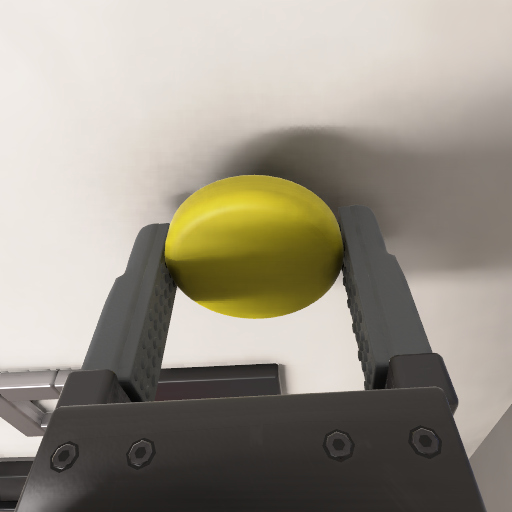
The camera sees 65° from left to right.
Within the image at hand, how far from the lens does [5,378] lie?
0.729ft

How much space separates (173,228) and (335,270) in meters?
0.047

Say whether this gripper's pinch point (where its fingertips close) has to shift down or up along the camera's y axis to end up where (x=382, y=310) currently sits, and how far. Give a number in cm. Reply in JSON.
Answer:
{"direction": "down", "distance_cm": 1.9}

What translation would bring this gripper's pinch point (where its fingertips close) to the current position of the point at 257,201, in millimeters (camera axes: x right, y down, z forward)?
(0, -6, -32)

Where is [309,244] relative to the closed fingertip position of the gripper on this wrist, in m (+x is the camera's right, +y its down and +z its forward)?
(0.014, 0.004, -0.023)

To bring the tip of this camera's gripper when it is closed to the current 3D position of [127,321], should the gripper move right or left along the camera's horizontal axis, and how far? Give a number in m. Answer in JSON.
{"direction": "left", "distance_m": 0.031}

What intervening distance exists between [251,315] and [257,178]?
0.048 m

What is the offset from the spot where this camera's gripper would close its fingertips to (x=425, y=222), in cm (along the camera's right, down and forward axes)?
(6.1, -0.5, 1.4)

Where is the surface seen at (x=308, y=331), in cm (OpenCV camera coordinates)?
(2.5, 3.7, 19.4)

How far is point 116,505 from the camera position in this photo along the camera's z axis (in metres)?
0.059

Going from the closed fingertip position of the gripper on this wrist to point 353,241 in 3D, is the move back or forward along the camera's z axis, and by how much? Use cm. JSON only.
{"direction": "back", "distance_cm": 2.0}

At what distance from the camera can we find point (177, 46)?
10.3cm

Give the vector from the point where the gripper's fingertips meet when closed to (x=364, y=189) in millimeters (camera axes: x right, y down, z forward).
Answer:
(37, -15, 4)

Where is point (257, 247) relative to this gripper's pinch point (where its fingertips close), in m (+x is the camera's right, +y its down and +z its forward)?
(0.001, 0.005, -0.022)

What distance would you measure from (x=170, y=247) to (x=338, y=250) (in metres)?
0.046

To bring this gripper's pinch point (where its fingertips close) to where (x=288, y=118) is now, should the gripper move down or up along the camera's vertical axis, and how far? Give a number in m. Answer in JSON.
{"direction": "up", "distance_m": 0.033}

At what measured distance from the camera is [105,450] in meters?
0.066

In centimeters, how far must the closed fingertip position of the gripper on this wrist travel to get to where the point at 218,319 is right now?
7.1

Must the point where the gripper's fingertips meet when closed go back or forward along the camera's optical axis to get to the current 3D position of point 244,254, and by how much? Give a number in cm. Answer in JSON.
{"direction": "back", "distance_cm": 2.0}

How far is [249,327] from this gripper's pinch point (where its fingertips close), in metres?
0.075
